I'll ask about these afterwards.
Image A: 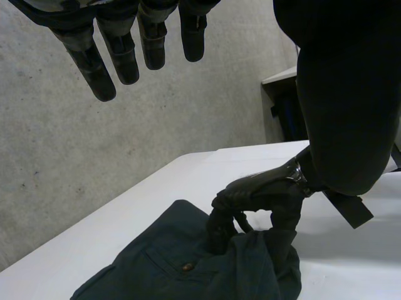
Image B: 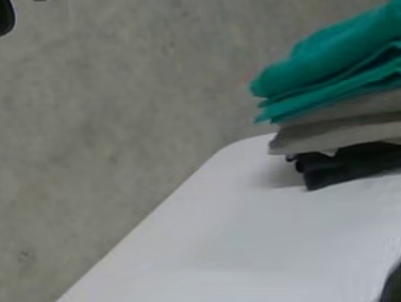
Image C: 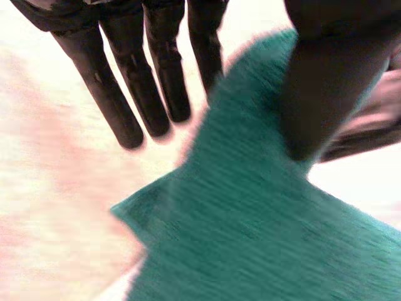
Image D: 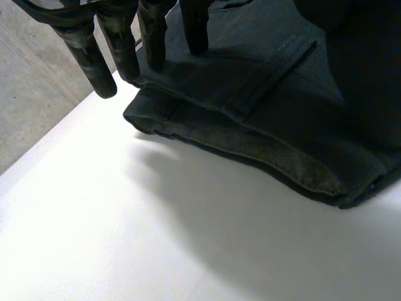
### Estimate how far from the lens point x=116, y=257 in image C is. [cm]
Approximately 58.5 cm.

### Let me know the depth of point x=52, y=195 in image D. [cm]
Approximately 24.6 cm.

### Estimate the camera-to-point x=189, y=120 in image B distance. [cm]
Roughly 97.9 cm from the viewpoint.

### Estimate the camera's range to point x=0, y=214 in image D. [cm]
Somewhere near 29.8 cm.

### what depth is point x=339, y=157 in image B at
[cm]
63.2 cm.

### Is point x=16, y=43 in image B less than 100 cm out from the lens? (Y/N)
Y.

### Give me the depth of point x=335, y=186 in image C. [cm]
The camera is 44.2 cm from point x=335, y=186 in image C.

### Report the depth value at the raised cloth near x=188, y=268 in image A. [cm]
Somewhere near 32.6 cm.

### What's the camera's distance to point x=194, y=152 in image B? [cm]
The camera is 97.5 cm from point x=194, y=152 in image B.

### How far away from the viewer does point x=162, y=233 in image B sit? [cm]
Its depth is about 77.5 cm.

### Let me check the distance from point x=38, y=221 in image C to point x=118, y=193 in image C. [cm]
It's about 17.7 cm.

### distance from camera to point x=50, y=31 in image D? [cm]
I'd say 49.7 cm.

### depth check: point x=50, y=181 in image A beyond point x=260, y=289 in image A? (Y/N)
Y.

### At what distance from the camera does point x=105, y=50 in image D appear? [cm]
Its depth is about 56.5 cm.

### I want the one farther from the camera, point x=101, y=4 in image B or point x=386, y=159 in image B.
Probably point x=101, y=4 in image B.

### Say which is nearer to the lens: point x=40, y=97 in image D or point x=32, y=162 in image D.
Point x=32, y=162 in image D.

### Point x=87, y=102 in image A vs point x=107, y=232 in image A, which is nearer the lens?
Point x=107, y=232 in image A, by the look of it.

